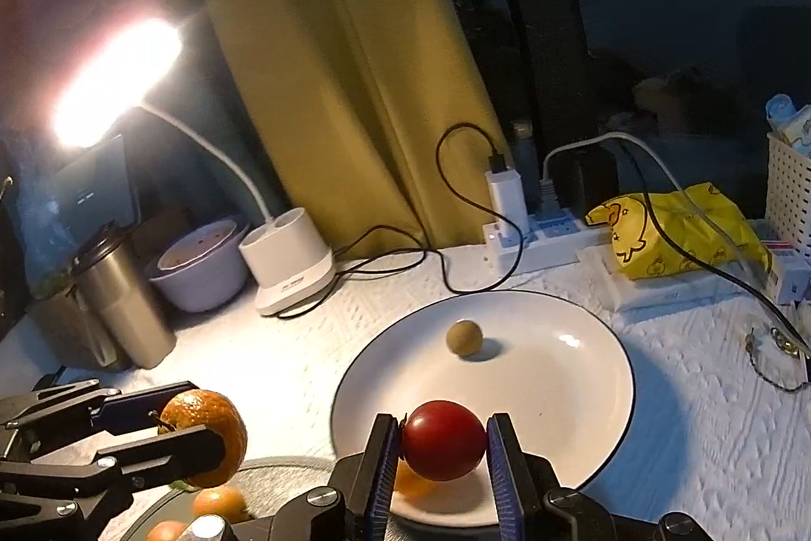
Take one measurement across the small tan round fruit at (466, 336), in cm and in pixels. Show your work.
Actual span ≈ 2.6 cm
Edges: (451, 352), (478, 325)
Span in pixels = sqrt((478 - 451)^2 + (352 - 325)^2) = 38 px
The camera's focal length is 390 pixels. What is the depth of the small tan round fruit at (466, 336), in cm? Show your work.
Distance = focal length * actual span / span in pixels = 390 * 2.6 / 38 = 26.7 cm
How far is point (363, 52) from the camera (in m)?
0.287
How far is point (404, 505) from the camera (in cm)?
17.5
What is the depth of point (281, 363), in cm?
32.3
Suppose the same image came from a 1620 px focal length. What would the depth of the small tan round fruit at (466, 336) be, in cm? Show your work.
Distance = focal length * actual span / span in pixels = 1620 * 2.6 / 38 = 110.8 cm
